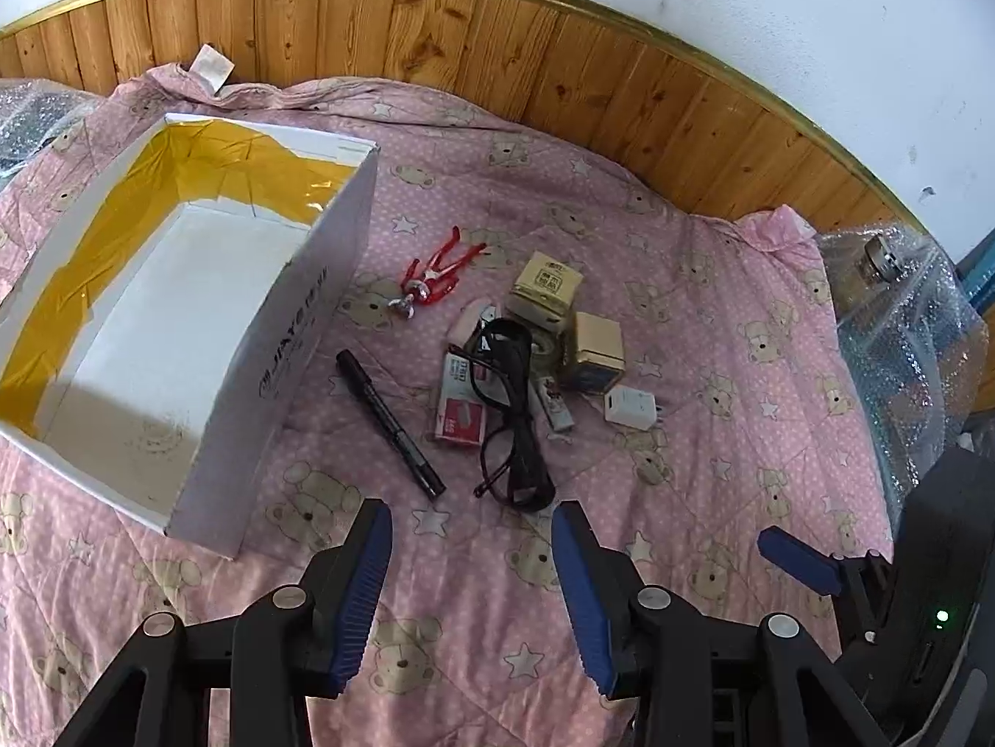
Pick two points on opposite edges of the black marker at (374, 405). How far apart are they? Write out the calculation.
Physical size: about 13.6 cm
Edges: (338, 353), (438, 496)
Apparent size = sqrt((438 - 338)^2 + (496 - 353)^2) = 174 px
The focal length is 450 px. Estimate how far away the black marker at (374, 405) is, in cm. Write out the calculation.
Distance = focal length * physical size / apparent size = 450 * 13.6 / 174 = 35.2 cm
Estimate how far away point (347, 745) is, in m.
0.229
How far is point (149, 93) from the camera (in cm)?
40.2
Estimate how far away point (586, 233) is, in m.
0.478
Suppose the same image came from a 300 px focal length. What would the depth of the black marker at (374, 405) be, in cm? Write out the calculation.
Distance = focal length * physical size / apparent size = 300 * 13.6 / 174 = 23.4 cm
